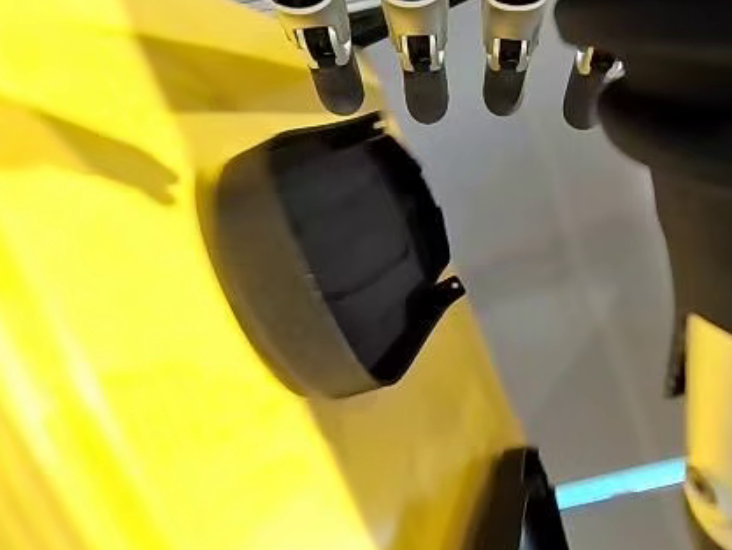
camera to point (703, 234) distance pls
Use inches. Reply in plain English. Answer: 2.2 in.
camera to point (390, 447) distance pls
Use inches. Reply in plain English. Answer: 12.1 in.
camera to point (109, 477) distance pls
Use inches. Reply in plain English. Answer: 6.3 in.
camera to point (223, 392) distance pls
Use inches. Reply in plain English. Answer: 8.2 in.
